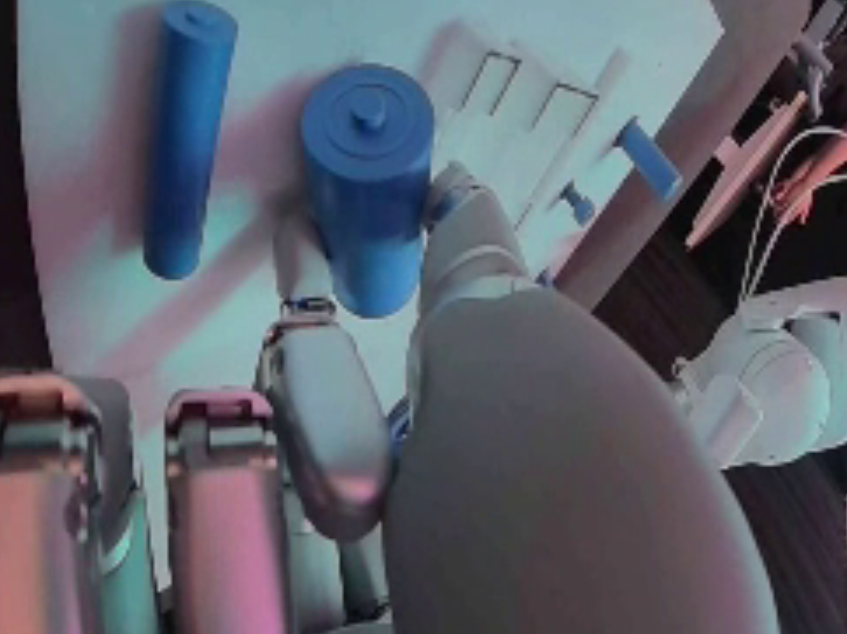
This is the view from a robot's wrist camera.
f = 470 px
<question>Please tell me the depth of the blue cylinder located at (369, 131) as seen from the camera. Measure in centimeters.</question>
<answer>10.4 cm</answer>
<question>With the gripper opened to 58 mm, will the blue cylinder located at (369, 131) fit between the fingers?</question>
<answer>Yes</answer>
